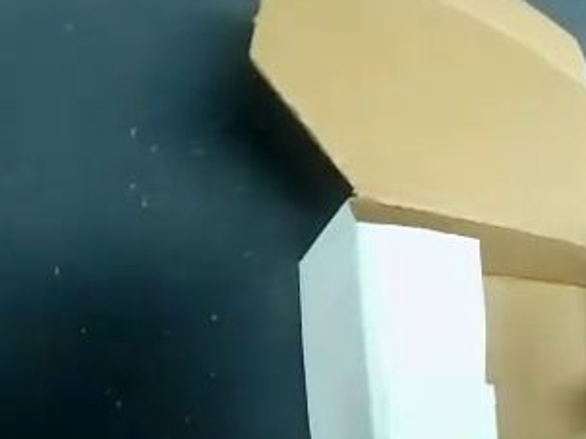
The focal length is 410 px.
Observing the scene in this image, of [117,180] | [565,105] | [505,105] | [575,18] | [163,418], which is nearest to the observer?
[163,418]

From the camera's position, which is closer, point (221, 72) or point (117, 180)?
point (117, 180)

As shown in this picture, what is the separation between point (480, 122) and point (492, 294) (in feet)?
0.253

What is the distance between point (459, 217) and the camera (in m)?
0.124

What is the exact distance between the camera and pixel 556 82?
193 millimetres

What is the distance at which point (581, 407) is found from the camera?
15.7 centimetres

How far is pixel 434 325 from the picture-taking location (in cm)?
10.6

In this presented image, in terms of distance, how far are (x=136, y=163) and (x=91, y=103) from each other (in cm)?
3.6

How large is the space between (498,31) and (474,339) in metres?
0.176

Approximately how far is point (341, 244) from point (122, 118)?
9.8cm

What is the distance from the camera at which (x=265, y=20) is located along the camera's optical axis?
124mm

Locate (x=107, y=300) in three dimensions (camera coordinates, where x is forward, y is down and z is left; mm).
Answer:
(119, 21, 60)

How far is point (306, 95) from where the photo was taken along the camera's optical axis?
4.69 inches

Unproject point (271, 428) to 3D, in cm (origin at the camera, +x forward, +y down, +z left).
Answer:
(11.7, 6.5, 0.9)

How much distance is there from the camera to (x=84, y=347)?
0.365 feet

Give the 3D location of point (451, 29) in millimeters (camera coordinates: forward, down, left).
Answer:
(170, -94, -66)

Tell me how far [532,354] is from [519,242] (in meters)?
0.063

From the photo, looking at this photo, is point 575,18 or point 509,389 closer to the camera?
point 509,389

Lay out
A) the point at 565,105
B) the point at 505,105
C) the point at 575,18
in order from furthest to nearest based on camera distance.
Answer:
the point at 575,18
the point at 565,105
the point at 505,105

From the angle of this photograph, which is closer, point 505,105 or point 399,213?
point 399,213

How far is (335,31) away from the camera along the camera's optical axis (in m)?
0.135

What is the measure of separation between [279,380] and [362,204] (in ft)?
0.202

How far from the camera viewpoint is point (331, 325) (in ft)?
0.382
